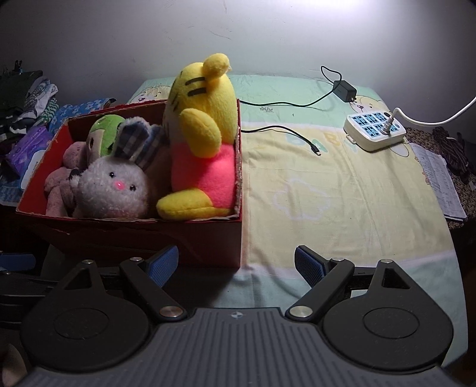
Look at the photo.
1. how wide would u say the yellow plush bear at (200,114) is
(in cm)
About 6.8 cm.
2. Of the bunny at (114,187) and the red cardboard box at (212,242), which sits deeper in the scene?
The red cardboard box.
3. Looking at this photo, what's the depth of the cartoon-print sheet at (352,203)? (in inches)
About 13.6 in.
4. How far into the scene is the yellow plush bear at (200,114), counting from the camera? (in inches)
About 6.9 in.
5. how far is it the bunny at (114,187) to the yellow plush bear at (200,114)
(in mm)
About 102 mm.
